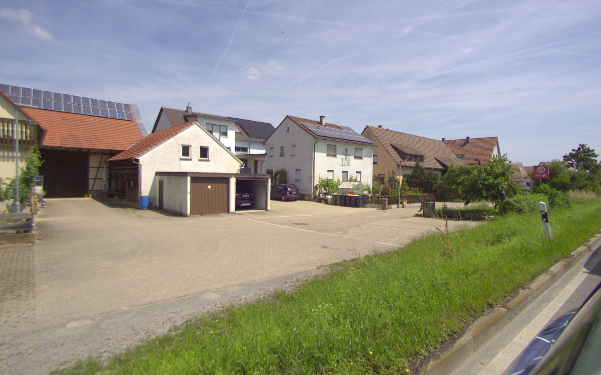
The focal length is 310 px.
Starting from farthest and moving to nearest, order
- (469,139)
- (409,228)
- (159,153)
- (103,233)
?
(469,139) → (159,153) → (409,228) → (103,233)

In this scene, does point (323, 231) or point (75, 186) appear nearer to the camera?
point (323, 231)

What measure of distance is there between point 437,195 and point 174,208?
32.0 metres

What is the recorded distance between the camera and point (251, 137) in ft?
138

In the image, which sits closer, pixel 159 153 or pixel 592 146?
pixel 159 153

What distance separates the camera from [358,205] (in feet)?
90.2

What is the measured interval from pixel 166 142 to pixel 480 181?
20973mm

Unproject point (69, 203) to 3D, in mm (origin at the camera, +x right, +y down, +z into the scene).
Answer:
(-17388, 1481, 23749)

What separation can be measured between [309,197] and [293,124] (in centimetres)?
828

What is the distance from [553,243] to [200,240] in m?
9.73

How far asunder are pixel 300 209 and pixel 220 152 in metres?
8.13

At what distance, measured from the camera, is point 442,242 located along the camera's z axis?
9.49 metres

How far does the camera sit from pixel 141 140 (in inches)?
1219

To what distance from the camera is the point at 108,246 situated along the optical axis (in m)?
9.28

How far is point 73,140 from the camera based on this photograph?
28.2m

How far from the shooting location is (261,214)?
2004cm

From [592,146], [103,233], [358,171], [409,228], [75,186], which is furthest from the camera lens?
[592,146]

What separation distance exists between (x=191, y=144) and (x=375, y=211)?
1522cm

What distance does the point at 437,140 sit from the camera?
6062 cm

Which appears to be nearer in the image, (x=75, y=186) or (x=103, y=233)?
(x=103, y=233)

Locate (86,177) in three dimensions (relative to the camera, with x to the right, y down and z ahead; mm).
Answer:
(-20271, -655, 30059)

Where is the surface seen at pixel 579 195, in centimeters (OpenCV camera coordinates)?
(2690, 103, 2949)

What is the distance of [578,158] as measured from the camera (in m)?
50.8
